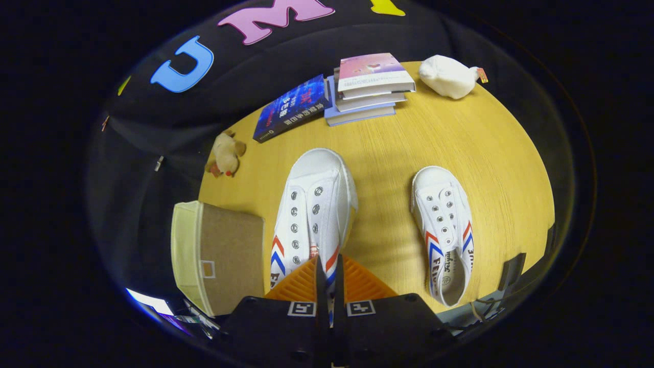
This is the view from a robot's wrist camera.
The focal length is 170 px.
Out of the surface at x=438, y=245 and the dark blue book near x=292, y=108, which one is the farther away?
The farther one is the dark blue book near x=292, y=108.
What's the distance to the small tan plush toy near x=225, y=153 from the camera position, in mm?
Estimated at 466mm.
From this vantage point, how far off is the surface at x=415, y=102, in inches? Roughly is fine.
Roughly 12in from the viewpoint.
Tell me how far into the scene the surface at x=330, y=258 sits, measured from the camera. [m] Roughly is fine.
0.13m, roughly.
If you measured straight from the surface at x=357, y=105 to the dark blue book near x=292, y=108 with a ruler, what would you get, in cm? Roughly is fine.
roughly 18cm
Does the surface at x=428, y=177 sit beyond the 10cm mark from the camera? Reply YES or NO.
YES.
